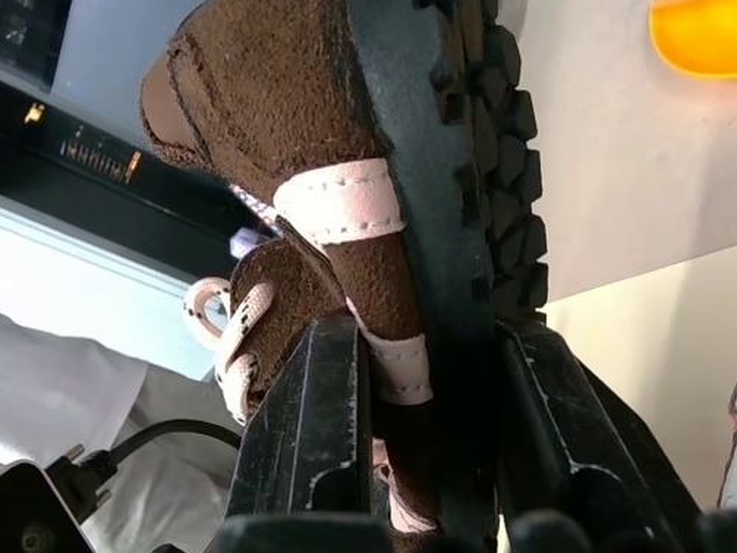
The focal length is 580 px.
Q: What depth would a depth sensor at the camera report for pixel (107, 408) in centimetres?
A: 84.2 cm
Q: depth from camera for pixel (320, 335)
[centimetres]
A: 8.8 cm
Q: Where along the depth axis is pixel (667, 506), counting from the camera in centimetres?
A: 6.2 cm
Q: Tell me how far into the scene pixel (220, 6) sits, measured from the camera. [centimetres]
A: 8.2 cm
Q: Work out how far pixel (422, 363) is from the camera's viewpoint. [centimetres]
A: 8.2 cm
